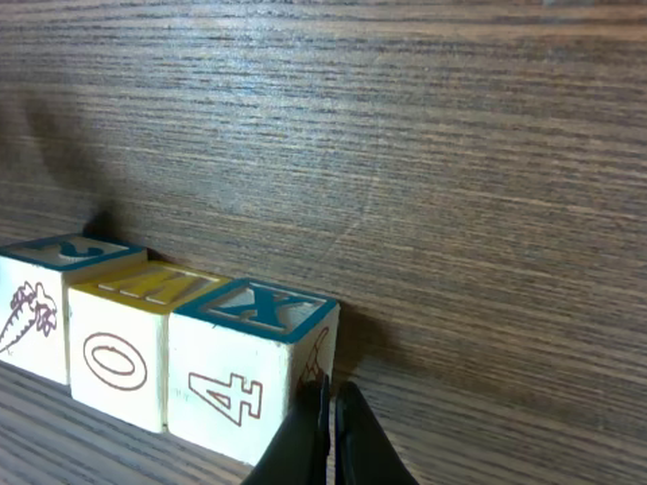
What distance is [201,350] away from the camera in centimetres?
9.0

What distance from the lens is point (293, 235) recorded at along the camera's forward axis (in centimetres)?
11.1

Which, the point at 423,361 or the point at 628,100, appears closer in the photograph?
the point at 628,100

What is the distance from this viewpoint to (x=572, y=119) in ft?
0.276

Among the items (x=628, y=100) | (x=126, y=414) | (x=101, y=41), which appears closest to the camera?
(x=628, y=100)

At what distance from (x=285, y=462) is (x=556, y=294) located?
65mm

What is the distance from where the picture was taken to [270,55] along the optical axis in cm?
10.5

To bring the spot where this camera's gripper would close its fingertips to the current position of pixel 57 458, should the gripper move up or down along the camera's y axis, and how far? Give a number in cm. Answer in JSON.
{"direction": "down", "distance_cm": 4.7}

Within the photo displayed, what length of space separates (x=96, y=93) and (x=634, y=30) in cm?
13.1

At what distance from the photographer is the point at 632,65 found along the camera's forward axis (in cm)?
7.9

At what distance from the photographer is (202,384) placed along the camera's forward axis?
0.092 metres

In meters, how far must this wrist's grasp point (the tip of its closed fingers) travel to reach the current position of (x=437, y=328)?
0.030

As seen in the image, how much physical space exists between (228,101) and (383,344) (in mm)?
72

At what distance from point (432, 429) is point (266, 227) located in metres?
0.065

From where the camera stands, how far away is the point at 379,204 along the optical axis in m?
0.101

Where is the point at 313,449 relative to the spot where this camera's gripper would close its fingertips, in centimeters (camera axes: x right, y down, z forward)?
(-0.3, -0.3, -2.9)

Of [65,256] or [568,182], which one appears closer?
[568,182]

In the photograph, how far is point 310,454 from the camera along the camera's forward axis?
0.208 ft

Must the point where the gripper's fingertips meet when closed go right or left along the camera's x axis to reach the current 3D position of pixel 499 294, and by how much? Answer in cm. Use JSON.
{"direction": "right", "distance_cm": 3.7}

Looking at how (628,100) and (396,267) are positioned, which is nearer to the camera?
(628,100)

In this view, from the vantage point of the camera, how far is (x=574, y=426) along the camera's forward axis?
94 millimetres

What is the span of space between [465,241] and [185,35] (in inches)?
3.42

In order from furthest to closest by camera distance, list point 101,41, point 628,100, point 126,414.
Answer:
point 101,41
point 126,414
point 628,100

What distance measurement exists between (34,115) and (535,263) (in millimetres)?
149

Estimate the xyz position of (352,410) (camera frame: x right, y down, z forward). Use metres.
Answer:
(0.005, 0.029, 0.076)

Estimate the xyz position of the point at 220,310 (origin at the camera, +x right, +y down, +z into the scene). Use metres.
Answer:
(-0.023, 0.015, 0.096)

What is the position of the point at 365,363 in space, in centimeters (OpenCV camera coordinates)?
(1.1, 3.0, 11.0)
